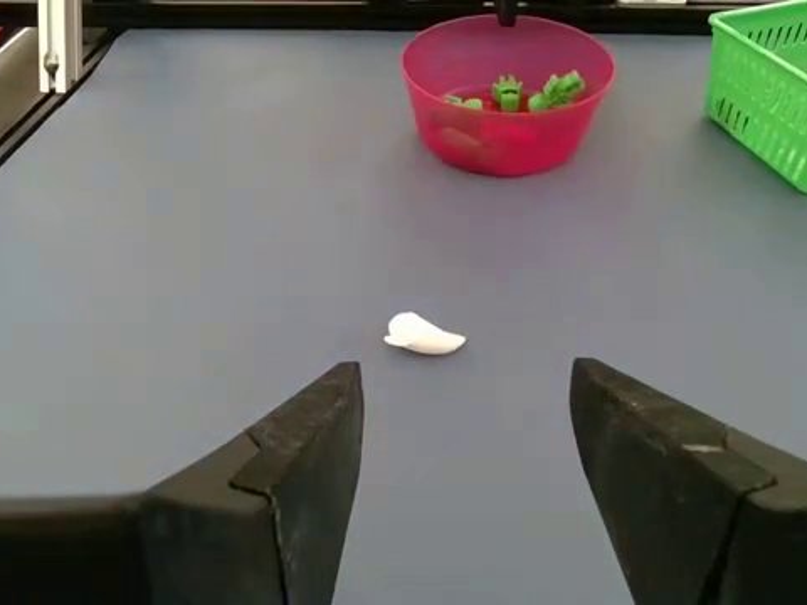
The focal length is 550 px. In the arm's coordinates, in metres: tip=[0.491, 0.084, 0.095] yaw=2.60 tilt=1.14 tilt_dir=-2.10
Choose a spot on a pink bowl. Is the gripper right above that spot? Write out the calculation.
Pink bowl: pixel (488, 142)
Where the gripper would land: (453, 561)
Offset right in the image ≈ 0.027 m
Offset up in the image ≈ 0.195 m
Image right, in the arm's axes = (cos(yaw), sin(yaw)) = (cos(2.60), sin(2.60)) = (-0.857, 0.516)
Image up, in the arm's axes = (-sin(yaw), cos(yaw)) = (-0.516, -0.857)
Move = offset right * image right + offset up * image up = 0.027 * (-0.857, 0.516) + 0.195 * (-0.516, -0.857) = (-0.124, -0.153) m
New position = tip + move = (0.491, 0.084) + (-0.124, -0.153) = (0.367, -0.069) m
Distance to move = sqrt((-0.124)^2 + (-0.153)^2) = 0.197 m
Lined up (within 0.02 m)? 0.197 >= 0.02, so no
